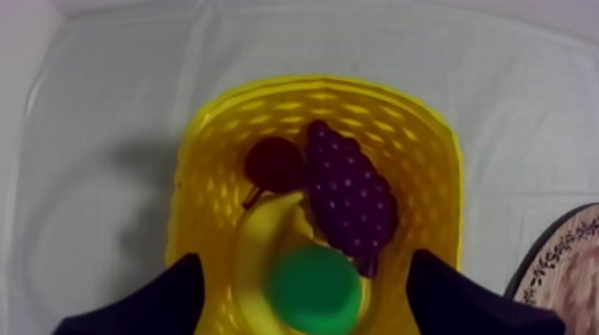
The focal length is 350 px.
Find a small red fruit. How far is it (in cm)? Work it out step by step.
Pixel: (273, 162)
Opposite edges: (247, 176), (301, 155)
Size in pixels = sqrt((301 - 247)^2 + (176 - 155)^2) = 58 px
Real size: about 5.3 cm
Distance from the camera = focal length * real size / size in pixels = 350 * 5.3 / 58 = 32.0 cm
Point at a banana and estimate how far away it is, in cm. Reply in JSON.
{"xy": [258, 232], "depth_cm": 31.1}
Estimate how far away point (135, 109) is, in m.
0.370
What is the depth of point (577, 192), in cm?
32.3
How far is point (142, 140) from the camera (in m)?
0.362
